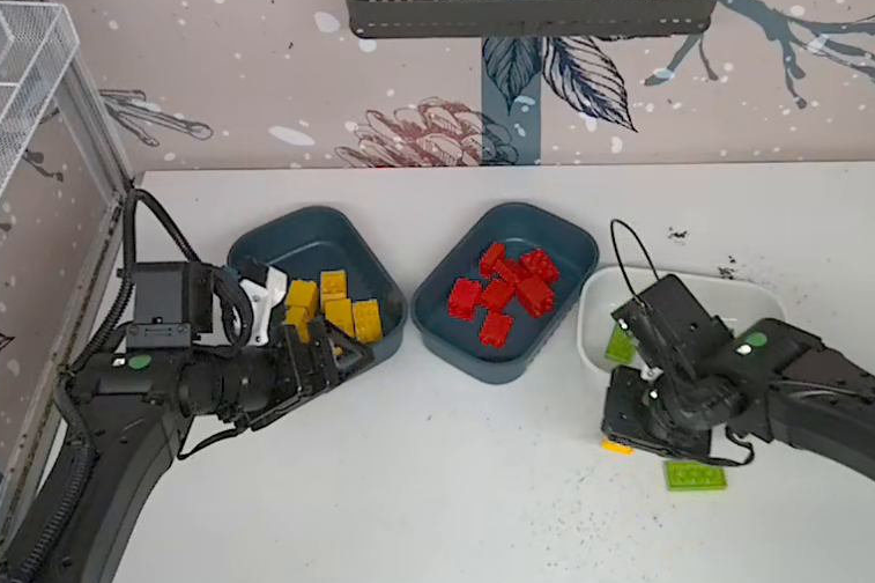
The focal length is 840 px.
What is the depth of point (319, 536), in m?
0.894
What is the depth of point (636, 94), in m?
1.205
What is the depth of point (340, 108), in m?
1.223
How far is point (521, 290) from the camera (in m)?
1.084
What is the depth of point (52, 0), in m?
1.065
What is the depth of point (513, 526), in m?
0.905
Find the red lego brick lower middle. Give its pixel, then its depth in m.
(534, 263), 1.112 m
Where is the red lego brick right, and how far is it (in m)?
(535, 290), 1.078 m
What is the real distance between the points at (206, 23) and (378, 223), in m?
0.348
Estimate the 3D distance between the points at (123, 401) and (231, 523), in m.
0.388
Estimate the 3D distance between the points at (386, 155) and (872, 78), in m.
0.706
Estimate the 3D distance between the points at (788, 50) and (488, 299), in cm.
53.8
